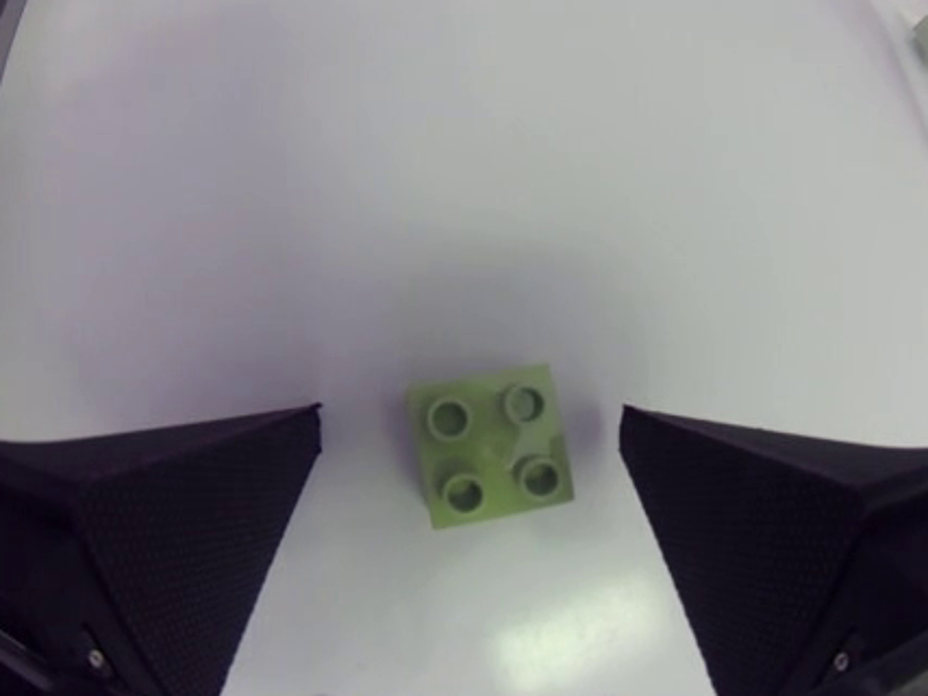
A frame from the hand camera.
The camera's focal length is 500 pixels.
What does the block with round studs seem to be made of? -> Plastic
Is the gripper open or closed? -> Open
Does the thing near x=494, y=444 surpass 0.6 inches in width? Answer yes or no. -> yes
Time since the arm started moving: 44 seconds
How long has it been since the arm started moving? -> 44 seconds
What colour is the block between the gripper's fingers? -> Green
